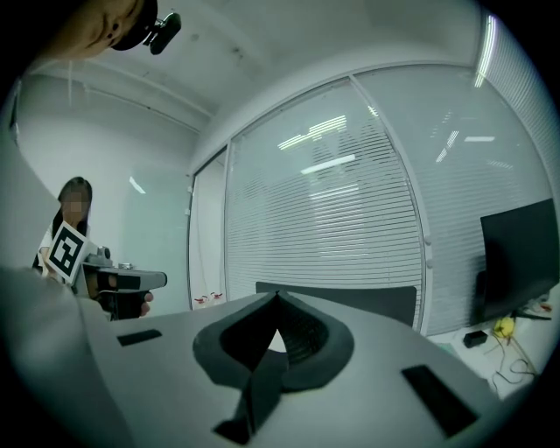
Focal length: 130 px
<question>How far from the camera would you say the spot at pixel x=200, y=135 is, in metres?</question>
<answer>Approximately 1.811m</answer>
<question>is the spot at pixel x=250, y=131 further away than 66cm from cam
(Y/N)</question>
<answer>Y</answer>
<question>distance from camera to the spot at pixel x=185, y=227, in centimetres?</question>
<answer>Approximately 150.1cm</answer>
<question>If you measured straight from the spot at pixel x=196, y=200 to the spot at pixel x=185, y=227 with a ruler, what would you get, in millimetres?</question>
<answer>Approximately 411mm</answer>
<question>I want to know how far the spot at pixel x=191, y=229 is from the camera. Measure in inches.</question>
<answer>Approximately 61.5in</answer>
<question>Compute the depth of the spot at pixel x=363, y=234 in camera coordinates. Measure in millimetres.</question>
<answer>Approximately 511mm</answer>
